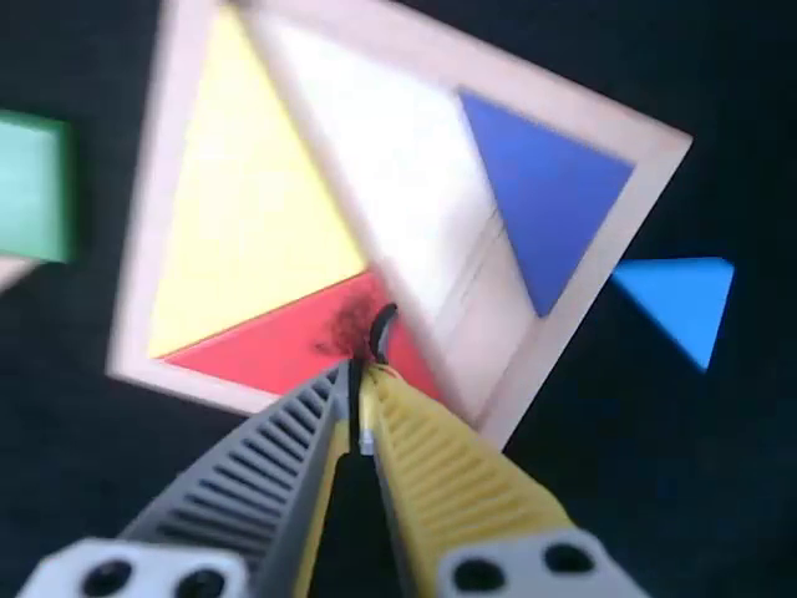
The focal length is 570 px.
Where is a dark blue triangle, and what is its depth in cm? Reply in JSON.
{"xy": [542, 187], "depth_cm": 15.0}
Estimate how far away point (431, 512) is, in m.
0.084
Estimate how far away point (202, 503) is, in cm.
8.5
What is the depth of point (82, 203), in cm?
15.6
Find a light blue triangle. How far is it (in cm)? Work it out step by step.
Pixel: (679, 300)
Edge pixels: (656, 323), (722, 259)
Apparent size = √((722 − 656)² + (323 − 259)²) = 92 px
True size ≈ 2.5 cm
Distance = focal length × true size ÷ apparent size = 570 × 2.5 ÷ 92 = 15.5 cm
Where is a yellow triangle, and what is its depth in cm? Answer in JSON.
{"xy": [250, 224], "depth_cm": 15.5}
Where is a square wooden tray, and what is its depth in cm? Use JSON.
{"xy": [654, 155], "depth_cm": 14.7}
